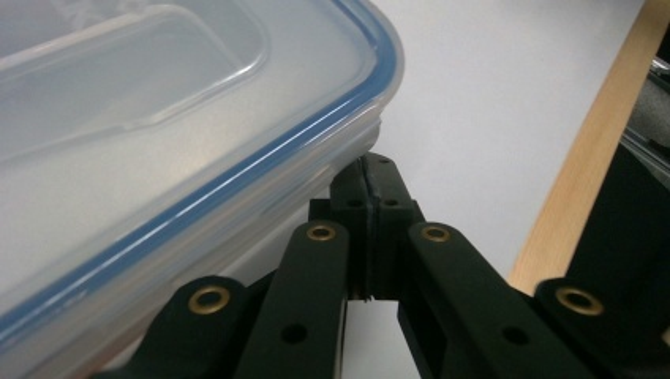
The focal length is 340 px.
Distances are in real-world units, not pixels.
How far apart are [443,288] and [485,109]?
14.0cm

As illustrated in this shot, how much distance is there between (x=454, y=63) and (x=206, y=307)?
0.572 ft

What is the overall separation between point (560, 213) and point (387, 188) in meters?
0.129

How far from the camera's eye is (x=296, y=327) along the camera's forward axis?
5.3cm

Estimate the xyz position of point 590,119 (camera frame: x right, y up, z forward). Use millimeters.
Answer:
(153, 42, 204)

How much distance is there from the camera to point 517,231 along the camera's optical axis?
0.149 meters

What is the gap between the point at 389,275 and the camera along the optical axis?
0.285ft

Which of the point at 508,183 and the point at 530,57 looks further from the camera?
the point at 530,57

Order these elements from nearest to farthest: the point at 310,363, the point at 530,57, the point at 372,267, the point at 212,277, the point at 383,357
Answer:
the point at 310,363
the point at 212,277
the point at 372,267
the point at 383,357
the point at 530,57

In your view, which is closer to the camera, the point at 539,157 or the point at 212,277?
the point at 212,277

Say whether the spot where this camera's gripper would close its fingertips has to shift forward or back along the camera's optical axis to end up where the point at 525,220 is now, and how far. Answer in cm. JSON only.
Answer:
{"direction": "forward", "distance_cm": 4.5}

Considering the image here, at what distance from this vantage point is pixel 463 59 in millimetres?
186

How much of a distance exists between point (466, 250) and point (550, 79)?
6.88 inches

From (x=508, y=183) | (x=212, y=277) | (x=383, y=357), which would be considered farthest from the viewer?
(x=508, y=183)

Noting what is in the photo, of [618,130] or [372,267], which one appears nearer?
[372,267]

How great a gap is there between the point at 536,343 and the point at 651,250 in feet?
1.001

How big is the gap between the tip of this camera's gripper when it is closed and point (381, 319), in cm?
5.1

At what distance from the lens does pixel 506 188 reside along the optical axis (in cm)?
15.7

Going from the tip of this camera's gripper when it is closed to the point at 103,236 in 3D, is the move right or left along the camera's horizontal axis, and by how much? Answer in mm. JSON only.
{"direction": "left", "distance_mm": 74}

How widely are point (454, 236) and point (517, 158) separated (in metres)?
0.111

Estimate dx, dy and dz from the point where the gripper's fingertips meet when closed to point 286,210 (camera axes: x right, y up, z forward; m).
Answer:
(-0.022, -0.012, 0.014)

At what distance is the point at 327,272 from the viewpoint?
0.214 ft

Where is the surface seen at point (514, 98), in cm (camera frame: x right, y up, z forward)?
(9.6, 4.9, 18.2)

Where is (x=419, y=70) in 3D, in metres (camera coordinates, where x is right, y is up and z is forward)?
(0.043, 0.061, 0.175)

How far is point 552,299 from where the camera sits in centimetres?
6.0

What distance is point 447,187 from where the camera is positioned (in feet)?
0.493

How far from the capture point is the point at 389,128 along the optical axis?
0.512 ft
